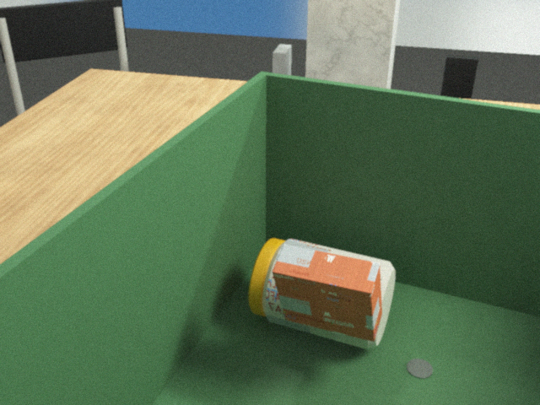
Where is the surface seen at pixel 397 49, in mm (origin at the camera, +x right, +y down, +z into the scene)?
(967, -1158, 4547)

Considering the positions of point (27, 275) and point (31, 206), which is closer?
point (27, 275)

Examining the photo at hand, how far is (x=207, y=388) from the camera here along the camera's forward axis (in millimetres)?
536

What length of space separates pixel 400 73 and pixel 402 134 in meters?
3.632

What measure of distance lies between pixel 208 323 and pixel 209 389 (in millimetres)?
81

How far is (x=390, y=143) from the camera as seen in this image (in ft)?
1.950

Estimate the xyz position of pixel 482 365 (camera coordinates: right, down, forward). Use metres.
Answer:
(0.198, 0.153, 0.562)

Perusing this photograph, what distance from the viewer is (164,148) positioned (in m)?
0.460

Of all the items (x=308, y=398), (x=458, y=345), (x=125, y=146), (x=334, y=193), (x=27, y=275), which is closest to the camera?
(x=27, y=275)

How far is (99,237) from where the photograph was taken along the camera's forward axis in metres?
0.398

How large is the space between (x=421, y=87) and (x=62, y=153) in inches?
126.26

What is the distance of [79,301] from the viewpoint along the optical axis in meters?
0.392

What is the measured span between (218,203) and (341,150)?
0.470ft

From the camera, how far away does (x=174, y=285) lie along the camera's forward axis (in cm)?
51.4

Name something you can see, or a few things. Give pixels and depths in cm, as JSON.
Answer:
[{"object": "coin", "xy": [419, 368], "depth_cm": 55.6}]

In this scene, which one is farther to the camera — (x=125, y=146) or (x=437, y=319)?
(x=125, y=146)

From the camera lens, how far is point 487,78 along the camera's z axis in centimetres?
398.1

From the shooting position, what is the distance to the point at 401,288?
661mm
